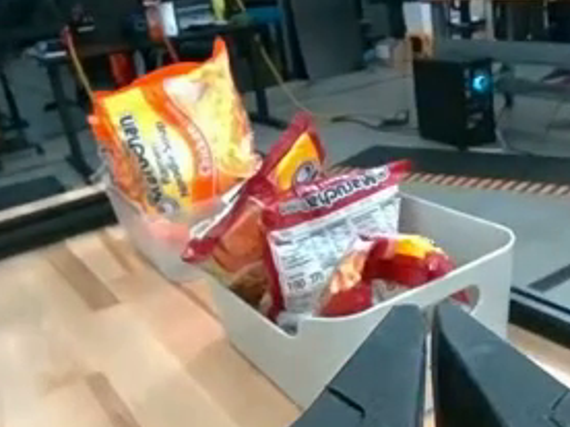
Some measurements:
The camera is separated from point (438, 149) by 3995 millimetres.
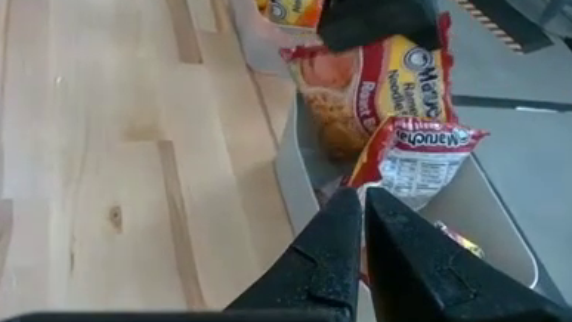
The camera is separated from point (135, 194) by 362 millimetres.
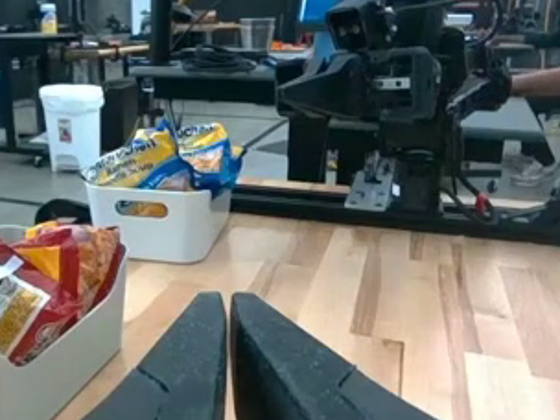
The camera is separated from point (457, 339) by 507 millimetres.
